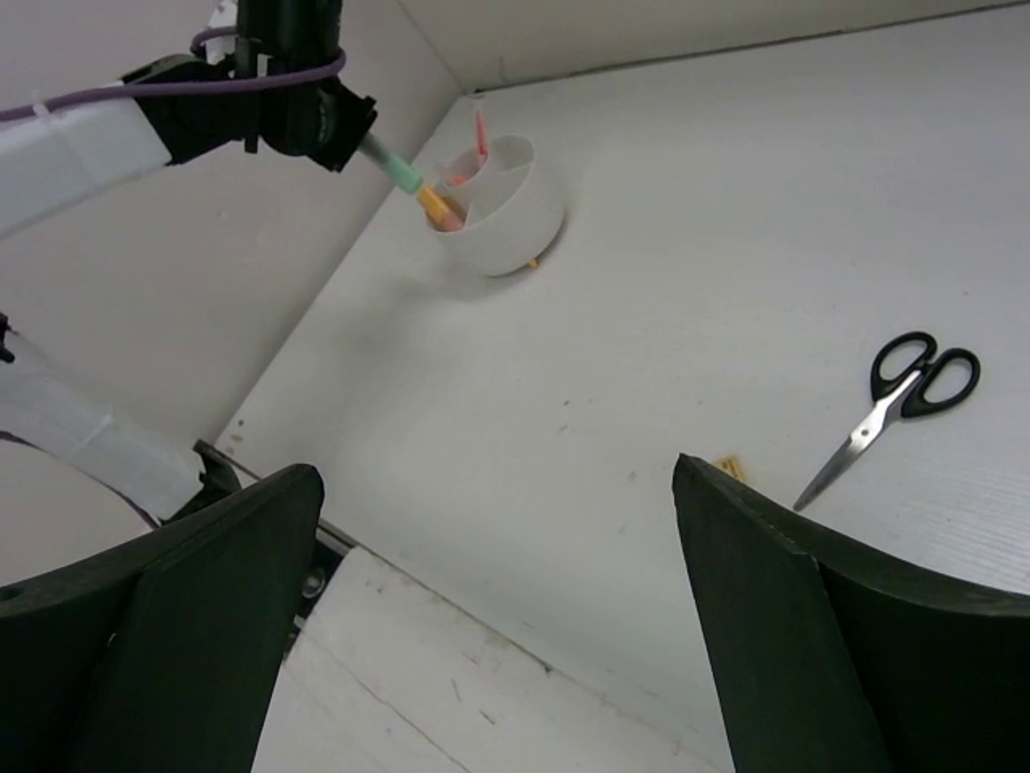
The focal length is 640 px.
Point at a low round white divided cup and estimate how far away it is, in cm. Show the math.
Location: (512, 202)
Edges: (442, 244), (549, 172)
Size in the image = sqrt((549 - 442)**2 + (244 - 172)**2) = 129 px
True size ~ 13.9 cm
Distance from the camera = focal length * true size / size in the image = 640 * 13.9 / 129 = 69.0 cm
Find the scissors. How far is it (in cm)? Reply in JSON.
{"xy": [898, 398], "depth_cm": 43.6}
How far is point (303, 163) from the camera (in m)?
0.941
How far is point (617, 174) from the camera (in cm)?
73.9
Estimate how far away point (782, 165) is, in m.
0.615
